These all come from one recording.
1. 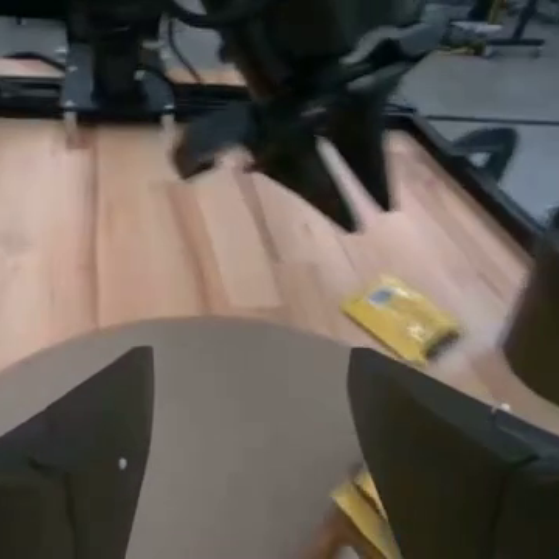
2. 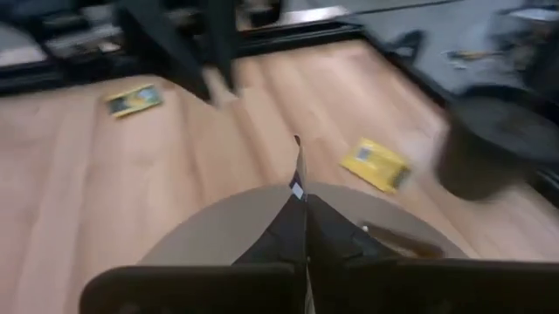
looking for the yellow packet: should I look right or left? Right
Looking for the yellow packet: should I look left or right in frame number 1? Right
